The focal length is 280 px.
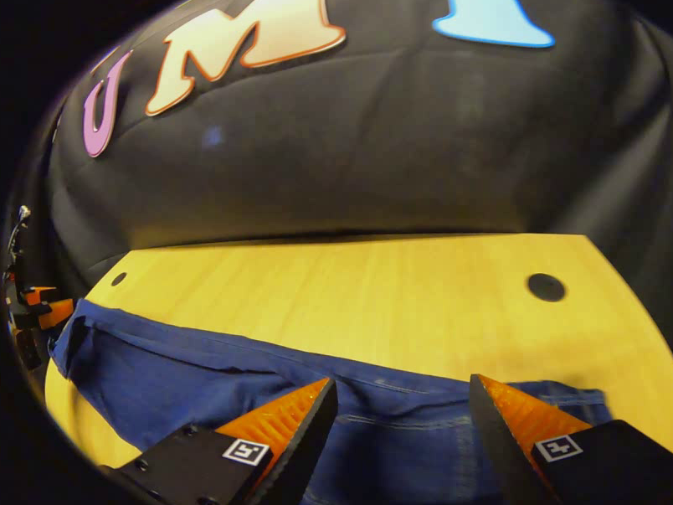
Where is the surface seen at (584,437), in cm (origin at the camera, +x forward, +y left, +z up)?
(3.8, -7.7, -7.1)

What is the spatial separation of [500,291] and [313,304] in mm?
233

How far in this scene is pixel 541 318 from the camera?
0.734 ft

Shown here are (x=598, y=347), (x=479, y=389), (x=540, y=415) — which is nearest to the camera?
(x=540, y=415)

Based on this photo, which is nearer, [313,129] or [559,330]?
[559,330]

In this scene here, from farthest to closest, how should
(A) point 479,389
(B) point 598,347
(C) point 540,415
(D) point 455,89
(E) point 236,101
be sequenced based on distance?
(E) point 236,101, (D) point 455,89, (B) point 598,347, (A) point 479,389, (C) point 540,415

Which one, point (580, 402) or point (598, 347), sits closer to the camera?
point (580, 402)

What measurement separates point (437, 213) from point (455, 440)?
1.175ft

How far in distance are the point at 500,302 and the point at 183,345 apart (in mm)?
391

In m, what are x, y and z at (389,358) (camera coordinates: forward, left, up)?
(0.235, -0.047, -0.114)

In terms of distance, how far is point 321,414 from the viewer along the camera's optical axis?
11.1 centimetres

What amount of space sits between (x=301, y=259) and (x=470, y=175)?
298 millimetres

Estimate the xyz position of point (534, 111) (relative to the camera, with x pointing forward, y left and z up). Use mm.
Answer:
(267, -271, 254)

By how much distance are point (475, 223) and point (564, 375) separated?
306 millimetres

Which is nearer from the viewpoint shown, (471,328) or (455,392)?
(455,392)

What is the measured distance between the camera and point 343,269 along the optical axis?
38.1 centimetres

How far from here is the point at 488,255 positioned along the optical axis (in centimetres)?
34.7

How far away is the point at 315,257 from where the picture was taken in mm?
420

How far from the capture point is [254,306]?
0.344 m

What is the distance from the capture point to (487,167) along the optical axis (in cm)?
33.8

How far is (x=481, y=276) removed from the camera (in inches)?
12.14

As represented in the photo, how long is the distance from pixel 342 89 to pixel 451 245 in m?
0.316

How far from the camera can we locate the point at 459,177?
1.175 feet
